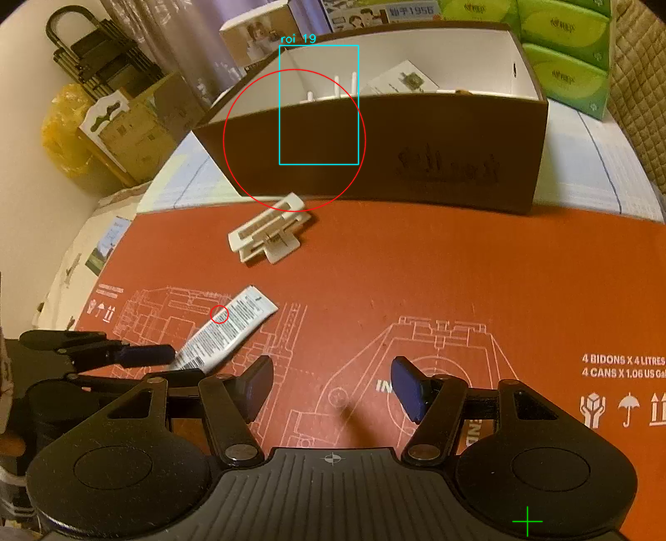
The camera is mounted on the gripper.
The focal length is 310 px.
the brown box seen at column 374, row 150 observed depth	25.0 centimetres.
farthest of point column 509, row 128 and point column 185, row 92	Point column 185, row 92.
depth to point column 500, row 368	19.5 centimetres.
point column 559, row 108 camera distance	29.7 centimetres.
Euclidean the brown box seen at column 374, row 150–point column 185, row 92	126.2 centimetres.
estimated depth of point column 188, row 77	141.8 centimetres.
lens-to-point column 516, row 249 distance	23.5 centimetres.
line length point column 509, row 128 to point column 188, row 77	197.1 centimetres.
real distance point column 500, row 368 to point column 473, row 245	11.0 centimetres.
